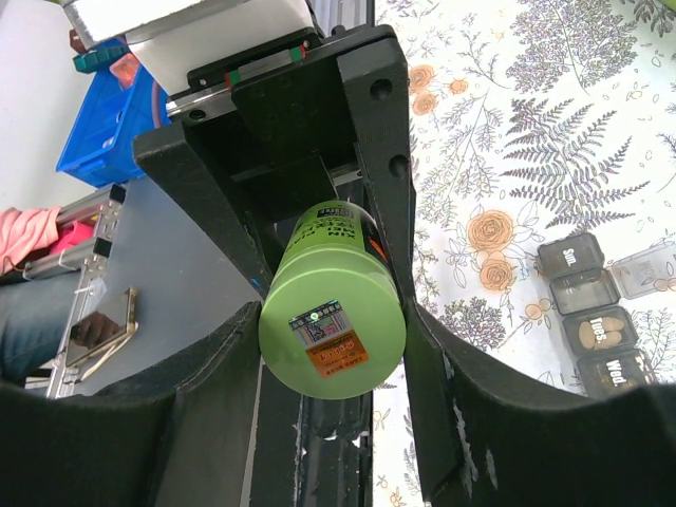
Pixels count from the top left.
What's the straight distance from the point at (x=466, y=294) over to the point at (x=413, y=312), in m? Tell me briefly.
About 0.237 m, straight-line.
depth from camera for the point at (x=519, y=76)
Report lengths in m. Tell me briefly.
Around 0.401 m.
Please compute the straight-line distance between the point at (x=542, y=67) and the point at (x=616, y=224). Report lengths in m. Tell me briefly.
roughly 0.177 m
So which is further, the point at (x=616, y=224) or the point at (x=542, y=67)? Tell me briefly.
The point at (x=542, y=67) is further away.
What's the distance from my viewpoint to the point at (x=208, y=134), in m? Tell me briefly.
Roughly 0.165 m.
